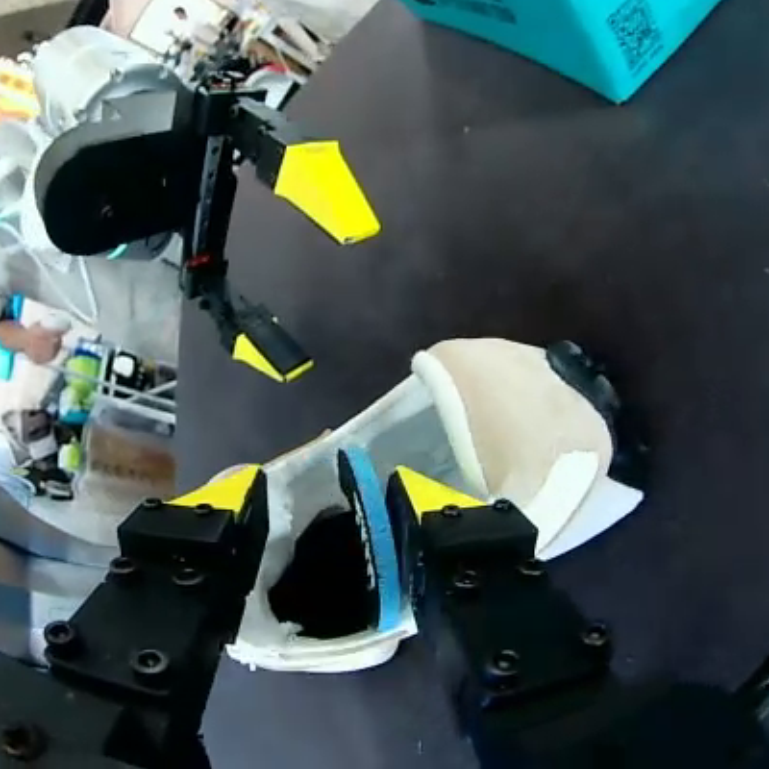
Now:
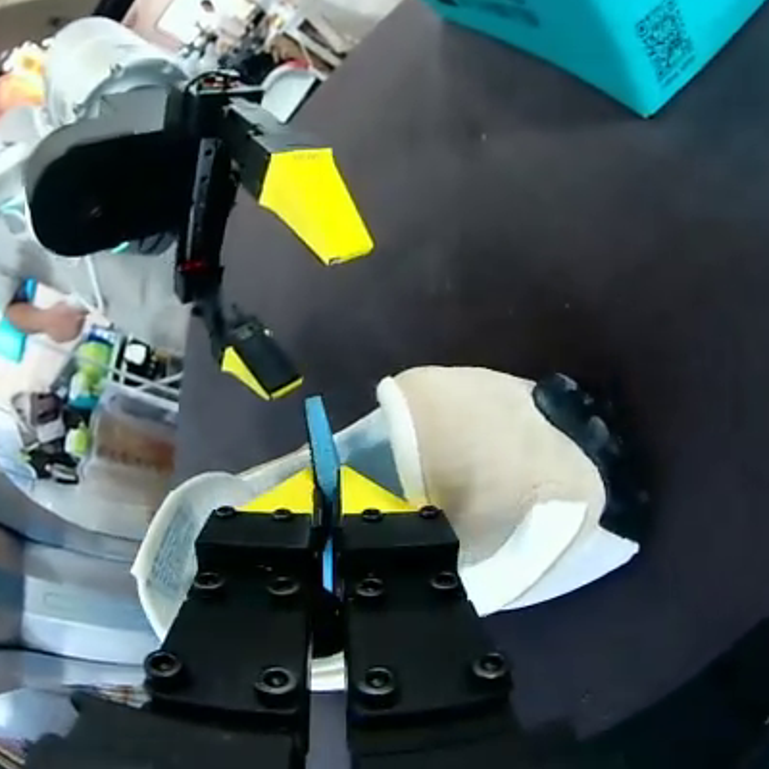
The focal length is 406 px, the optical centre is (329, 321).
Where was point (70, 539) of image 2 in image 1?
[72, 552]
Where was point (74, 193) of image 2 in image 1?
[84, 193]
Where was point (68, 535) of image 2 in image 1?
[70, 548]
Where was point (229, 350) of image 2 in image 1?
[241, 338]
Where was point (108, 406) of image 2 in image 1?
[99, 419]
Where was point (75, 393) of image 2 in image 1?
[66, 408]
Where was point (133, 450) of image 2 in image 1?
[126, 463]
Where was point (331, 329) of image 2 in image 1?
[327, 321]
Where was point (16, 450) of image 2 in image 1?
[10, 468]
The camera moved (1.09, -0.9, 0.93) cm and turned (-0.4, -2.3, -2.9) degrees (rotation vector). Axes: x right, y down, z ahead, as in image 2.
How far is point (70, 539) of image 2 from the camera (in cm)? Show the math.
Match in image 1: (72, 552)
Lens distortion: too large to triangulate
Depth ≈ 59.8 cm
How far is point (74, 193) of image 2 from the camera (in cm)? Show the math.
Match in image 1: (84, 193)
Lens distortion: too large to triangulate
Depth ≈ 15.3 cm
